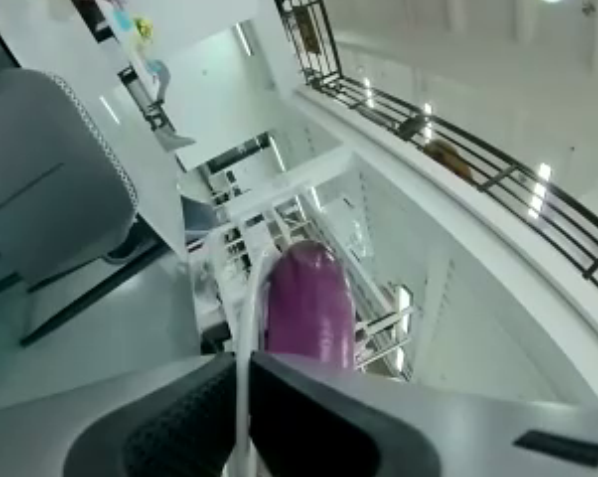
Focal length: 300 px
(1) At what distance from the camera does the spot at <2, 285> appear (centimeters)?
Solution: About 57.2 centimeters from the camera.
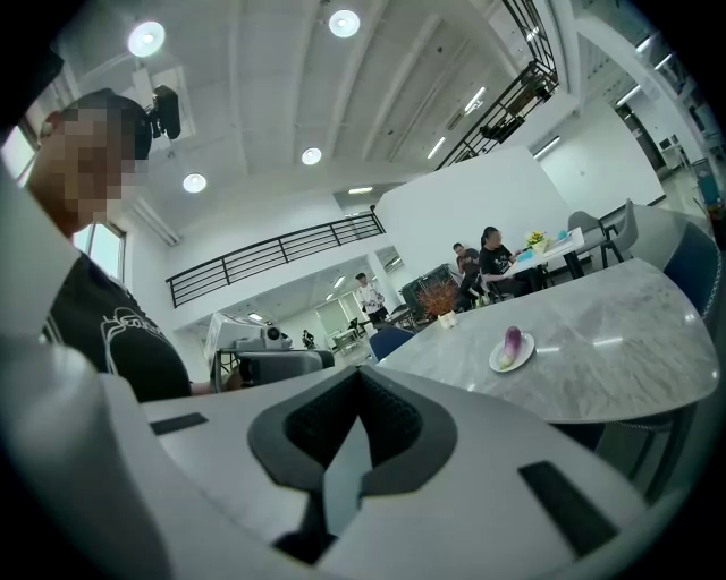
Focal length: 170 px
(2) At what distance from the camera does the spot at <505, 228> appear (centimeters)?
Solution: About 242.7 centimeters from the camera.
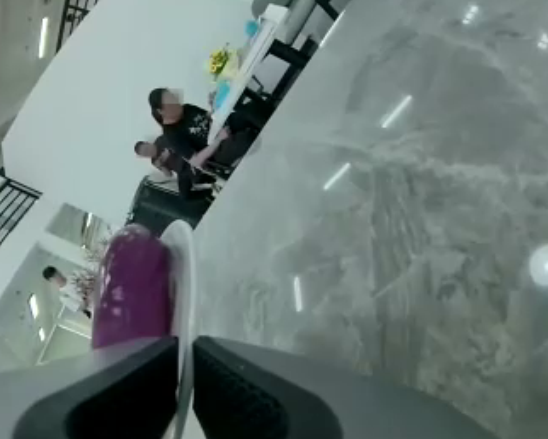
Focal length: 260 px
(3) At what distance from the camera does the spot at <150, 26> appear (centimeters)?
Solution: About 218.8 centimeters from the camera.
